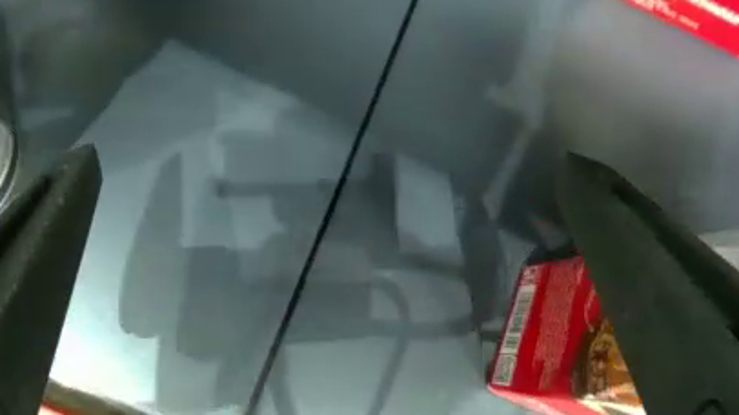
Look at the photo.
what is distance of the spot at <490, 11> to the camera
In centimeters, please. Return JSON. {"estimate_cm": 28.9}
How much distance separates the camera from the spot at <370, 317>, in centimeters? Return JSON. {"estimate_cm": 23.2}
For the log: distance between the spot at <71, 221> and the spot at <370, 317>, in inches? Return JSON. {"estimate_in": 5.8}
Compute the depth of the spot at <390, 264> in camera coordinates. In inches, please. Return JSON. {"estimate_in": 9.5}
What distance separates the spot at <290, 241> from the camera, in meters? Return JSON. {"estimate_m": 0.229}
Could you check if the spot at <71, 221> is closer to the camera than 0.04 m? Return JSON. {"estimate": false}
